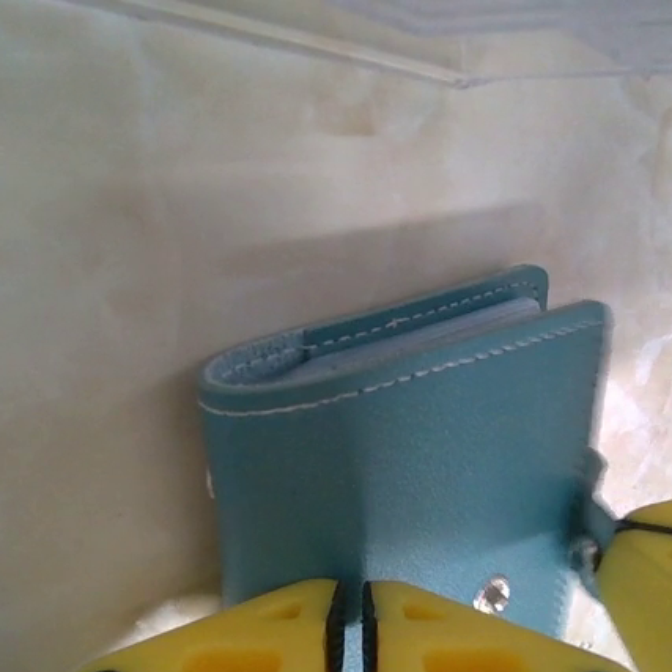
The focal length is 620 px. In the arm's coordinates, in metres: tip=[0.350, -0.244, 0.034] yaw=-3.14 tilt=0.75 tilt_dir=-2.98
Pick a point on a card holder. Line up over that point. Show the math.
Card holder: pixel (424, 463)
Spot straight below the gripper: (349, 606)
Error right in the image ≈ 0.012 m
Error up in the image ≈ 0.022 m
Image right, in the arm's axes = (cos(yaw), sin(yaw)) = (cos(-3.14), sin(-3.14)) = (-1.000, -0.002)
Image up, in the arm's axes = (-sin(yaw), cos(yaw)) = (0.002, -1.000)
Move = error right × image right + error up × image up = 0.012 × (-1.000, -0.002) + 0.022 × (0.002, -1.000) = (-0.012, -0.022) m
Goal = tip + move = (0.350, -0.244) + (-0.012, -0.022) = (0.338, -0.266) m
Length of the move = √((-0.012)² + (-0.022)²) = 0.025 m
Lined up before the move (within 0.02 m)? 0.025 ≥ 0.02, so no
